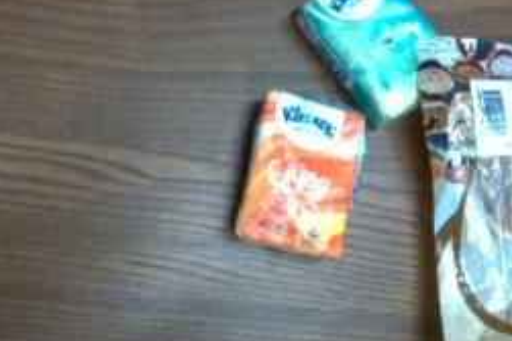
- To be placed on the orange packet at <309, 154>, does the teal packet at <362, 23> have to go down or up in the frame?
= down
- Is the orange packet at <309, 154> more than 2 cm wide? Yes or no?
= yes
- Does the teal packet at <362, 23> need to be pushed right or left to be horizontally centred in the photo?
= left
